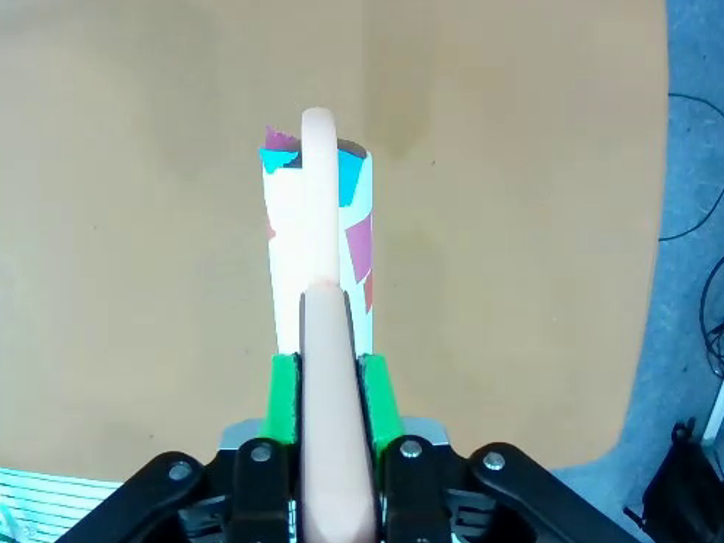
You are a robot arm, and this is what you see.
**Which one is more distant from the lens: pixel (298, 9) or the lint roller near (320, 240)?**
Pixel (298, 9)

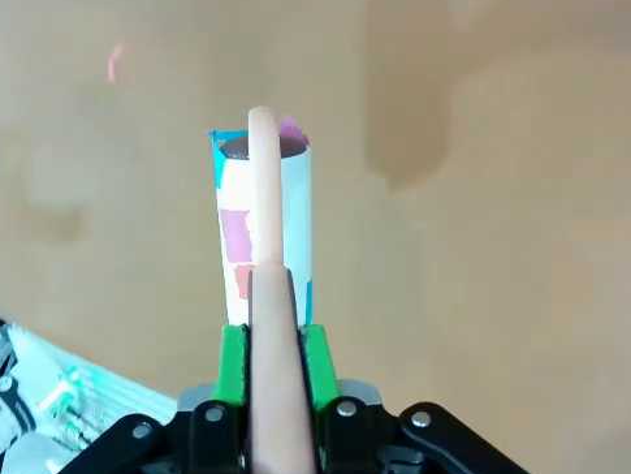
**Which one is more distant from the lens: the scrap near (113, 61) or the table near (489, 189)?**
The scrap

